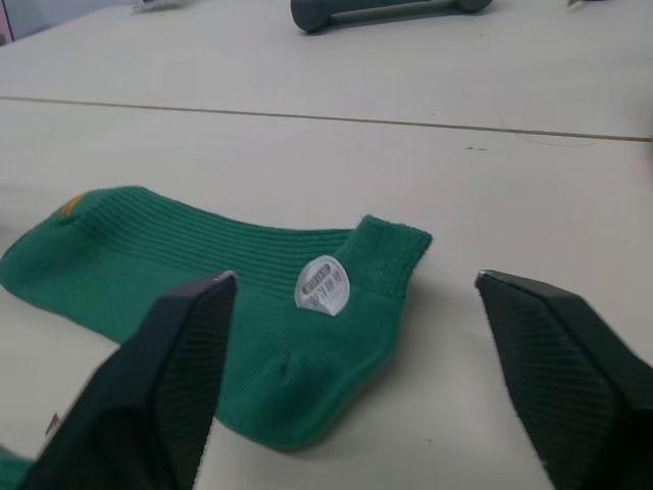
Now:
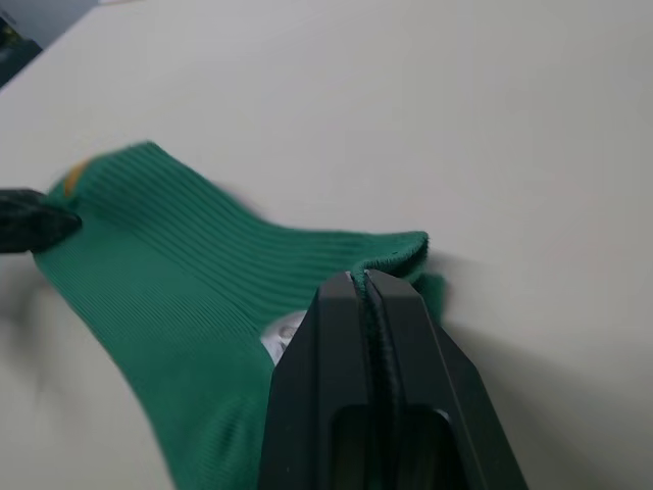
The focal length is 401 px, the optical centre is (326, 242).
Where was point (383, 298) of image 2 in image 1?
on the gripper
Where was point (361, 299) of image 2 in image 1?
on the gripper
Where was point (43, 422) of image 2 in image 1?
out of view
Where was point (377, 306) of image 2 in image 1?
on the gripper
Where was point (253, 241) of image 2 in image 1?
moved
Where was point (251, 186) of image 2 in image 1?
out of view
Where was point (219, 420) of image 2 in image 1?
on the gripper
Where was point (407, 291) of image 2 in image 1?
on the gripper
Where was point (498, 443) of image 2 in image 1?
on the gripper
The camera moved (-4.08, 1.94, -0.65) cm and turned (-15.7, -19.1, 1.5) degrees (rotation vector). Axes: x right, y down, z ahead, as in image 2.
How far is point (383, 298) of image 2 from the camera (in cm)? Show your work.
In image 1: it moves with the camera, so can't triangulate
Depth ≈ 7.5 cm
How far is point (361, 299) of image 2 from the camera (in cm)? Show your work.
In image 1: it moves with the camera, so can't triangulate
Depth ≈ 7.8 cm
